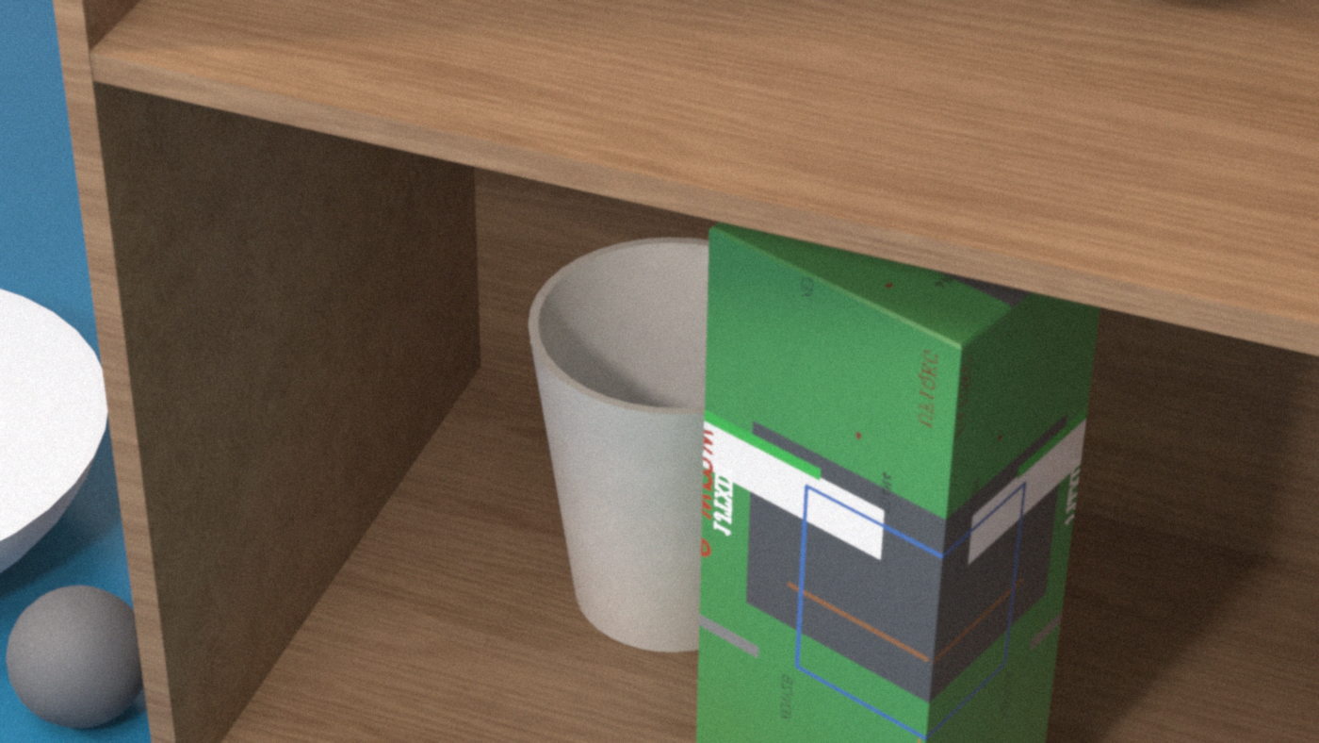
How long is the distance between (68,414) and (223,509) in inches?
5.92

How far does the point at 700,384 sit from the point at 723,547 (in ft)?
0.49

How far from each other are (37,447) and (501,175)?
18.2cm

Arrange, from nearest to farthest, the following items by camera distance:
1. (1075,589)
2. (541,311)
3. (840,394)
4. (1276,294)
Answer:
(1276,294), (840,394), (541,311), (1075,589)

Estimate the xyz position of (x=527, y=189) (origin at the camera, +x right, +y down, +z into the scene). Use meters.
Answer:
(-0.045, -0.061, 1.012)

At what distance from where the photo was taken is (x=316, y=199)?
2.927ft

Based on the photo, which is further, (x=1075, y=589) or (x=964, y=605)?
(x=1075, y=589)

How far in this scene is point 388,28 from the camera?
74.8cm

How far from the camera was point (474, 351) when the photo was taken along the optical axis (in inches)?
41.59

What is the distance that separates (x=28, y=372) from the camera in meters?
1.03

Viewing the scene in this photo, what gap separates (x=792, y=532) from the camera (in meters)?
0.80

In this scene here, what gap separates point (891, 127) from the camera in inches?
28.16

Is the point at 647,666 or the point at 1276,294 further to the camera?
the point at 647,666

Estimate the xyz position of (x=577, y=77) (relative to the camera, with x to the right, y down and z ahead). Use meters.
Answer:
(-0.020, -0.072, 0.731)

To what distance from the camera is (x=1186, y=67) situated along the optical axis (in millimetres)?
738

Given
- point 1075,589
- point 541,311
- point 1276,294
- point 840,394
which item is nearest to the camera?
point 1276,294

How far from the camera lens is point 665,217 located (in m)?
1.00

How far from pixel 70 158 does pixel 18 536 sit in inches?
11.05

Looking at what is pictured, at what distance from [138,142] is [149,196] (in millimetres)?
18

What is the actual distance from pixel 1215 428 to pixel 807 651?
0.683 ft

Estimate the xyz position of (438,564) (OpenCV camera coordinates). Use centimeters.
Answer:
(-7.2, 6.3, 98.3)

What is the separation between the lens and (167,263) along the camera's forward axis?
2.645ft
